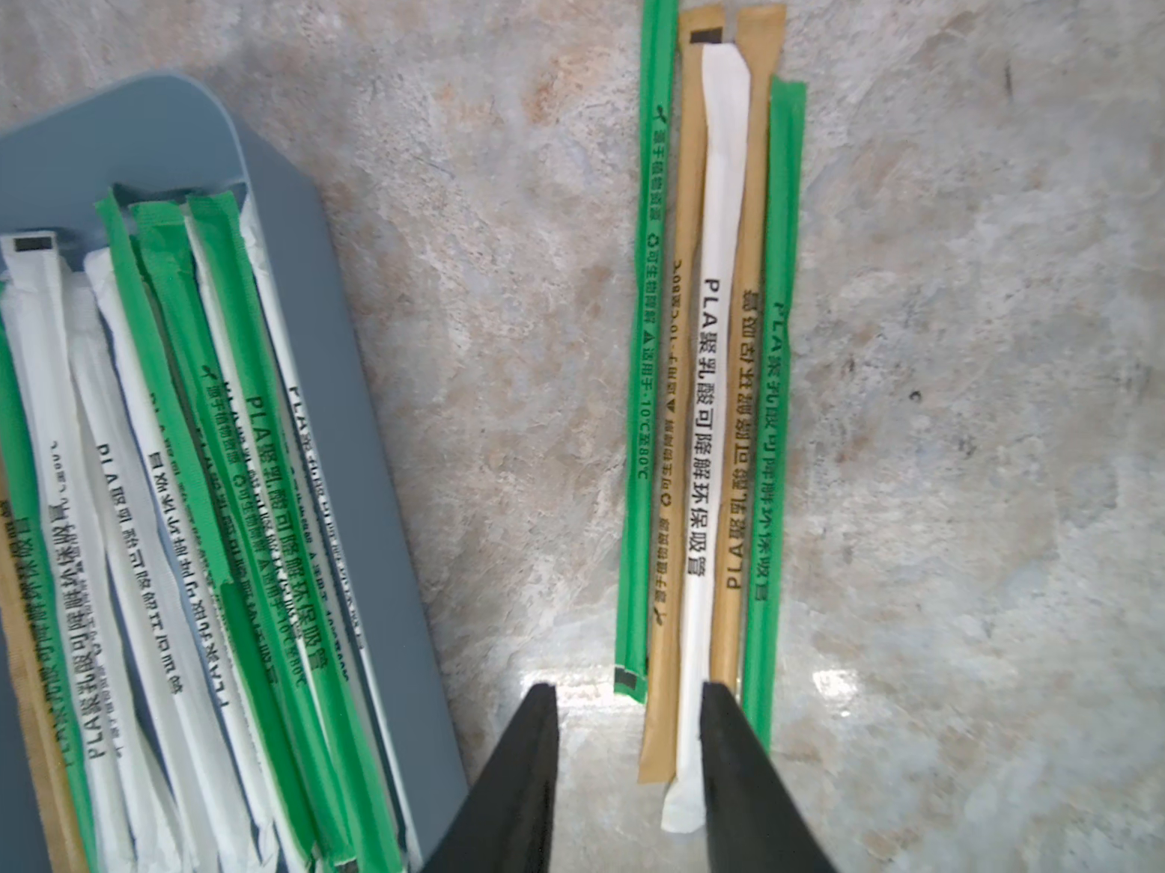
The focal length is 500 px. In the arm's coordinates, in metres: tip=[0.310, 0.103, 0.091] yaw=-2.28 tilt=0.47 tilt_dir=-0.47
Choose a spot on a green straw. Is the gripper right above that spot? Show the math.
Green straw: pixel (787, 92)
Spot straight below the gripper: (678, 584)
Gap right in the image: about 0.034 m
Gap up in the image: about 0.151 m
Image right, in the arm's axes = (cos(yaw), sin(yaw)) = (cos(-2.28), sin(-2.28)) = (-0.651, -0.759)
Image up, in the arm's axes = (-sin(yaw), cos(yaw)) = (0.759, -0.651)
Move = gap right * image right + gap up * image up = 0.034 * (-0.651, -0.759) + 0.151 * (0.759, -0.651) = (0.092, -0.124) m
Target = tip + move = (0.310, 0.103) + (0.092, -0.124) = (0.402, -0.021) m
Distance to move = sqrt(0.092^2 + (-0.124)^2) = 0.154 m
Lined up (within 0.02 m)? 0.154 >= 0.02, so no
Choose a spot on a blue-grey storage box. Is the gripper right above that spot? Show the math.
Blue-grey storage box: pixel (153, 135)
Spot straight below the gripper: (678, 584)
Gap right in the image: about -0.163 m
Gap up in the image: about 0.133 m
Image right, in the arm's axes = (cos(yaw), sin(yaw)) = (cos(-2.28), sin(-2.28)) = (-0.651, -0.759)
Image up, in the arm's axes = (-sin(yaw), cos(yaw)) = (0.759, -0.651)
Move = gap right * image right + gap up * image up = -0.163 * (-0.651, -0.759) + 0.133 * (0.759, -0.651) = (0.207, 0.037) m
Target = tip + move = (0.310, 0.103) + (0.207, 0.037) = (0.517, 0.140) m
Distance to move = sqrt(0.207^2 + 0.037^2) = 0.210 m
Lined up (within 0.02 m)? 0.210 >= 0.02, so no
